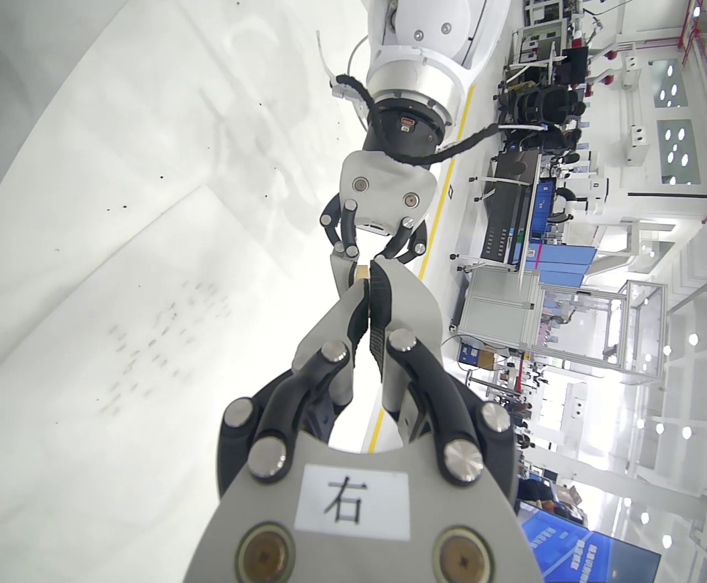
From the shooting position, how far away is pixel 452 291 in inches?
126.60

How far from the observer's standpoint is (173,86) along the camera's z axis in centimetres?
22.8

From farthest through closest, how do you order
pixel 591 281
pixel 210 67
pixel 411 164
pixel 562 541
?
pixel 591 281
pixel 562 541
pixel 210 67
pixel 411 164

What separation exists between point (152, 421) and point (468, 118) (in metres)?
3.697

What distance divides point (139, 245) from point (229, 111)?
0.542 feet

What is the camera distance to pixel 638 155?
15.045 feet

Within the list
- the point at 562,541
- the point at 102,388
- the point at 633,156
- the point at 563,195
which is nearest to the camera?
the point at 102,388

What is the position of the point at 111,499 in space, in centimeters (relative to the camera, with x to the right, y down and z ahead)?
(-23.4, 21.0, 21.3)

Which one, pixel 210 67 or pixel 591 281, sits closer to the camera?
pixel 210 67

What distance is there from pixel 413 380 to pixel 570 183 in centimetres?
498.7

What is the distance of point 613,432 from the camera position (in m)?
4.623

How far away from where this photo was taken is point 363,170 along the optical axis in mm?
190

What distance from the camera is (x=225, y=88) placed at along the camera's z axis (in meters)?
0.264

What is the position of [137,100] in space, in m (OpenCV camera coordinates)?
(-0.192, -0.150, 0.209)

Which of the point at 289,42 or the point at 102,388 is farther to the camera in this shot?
the point at 289,42

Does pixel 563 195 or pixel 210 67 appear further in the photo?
pixel 563 195

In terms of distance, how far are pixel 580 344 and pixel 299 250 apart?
11.700 ft

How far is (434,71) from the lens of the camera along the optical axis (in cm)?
18.0

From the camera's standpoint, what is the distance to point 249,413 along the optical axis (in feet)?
0.238

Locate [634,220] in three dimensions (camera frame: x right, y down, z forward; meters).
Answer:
(5.235, -1.060, 4.864)

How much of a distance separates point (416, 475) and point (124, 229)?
27.8 cm

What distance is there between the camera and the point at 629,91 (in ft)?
14.959

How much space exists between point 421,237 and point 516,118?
5004mm
